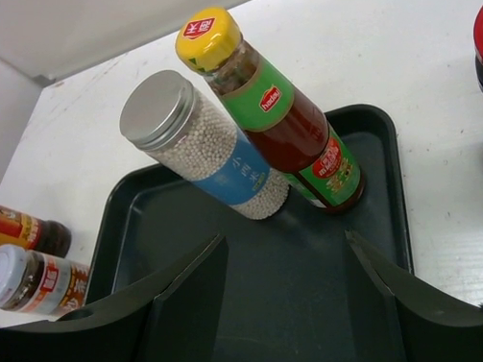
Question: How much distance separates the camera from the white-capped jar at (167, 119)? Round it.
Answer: Approx. 24 centimeters.

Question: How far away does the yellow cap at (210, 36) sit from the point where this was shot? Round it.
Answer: Approx. 18 centimeters.

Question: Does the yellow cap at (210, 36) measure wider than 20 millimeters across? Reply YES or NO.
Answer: YES.

